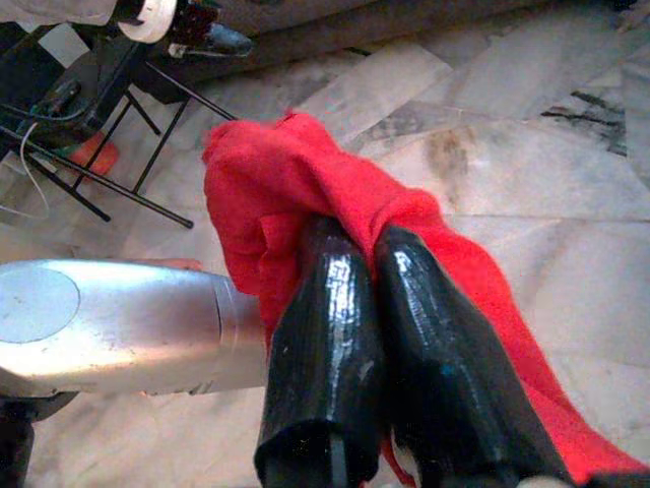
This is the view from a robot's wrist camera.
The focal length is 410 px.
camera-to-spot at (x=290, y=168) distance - 3.6 inches
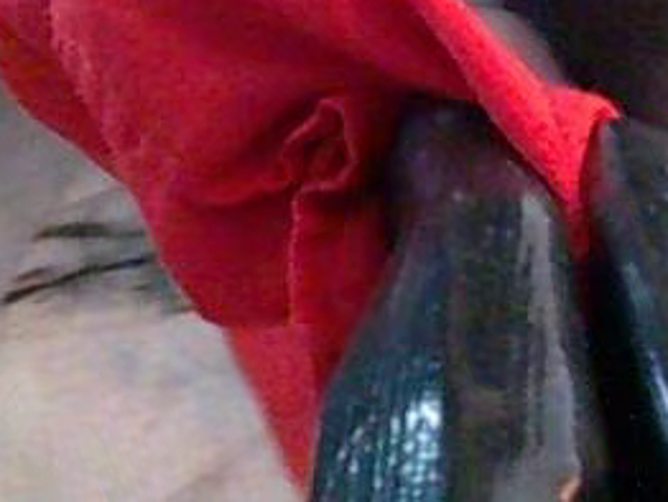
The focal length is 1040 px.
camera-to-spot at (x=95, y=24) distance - 4.0 inches
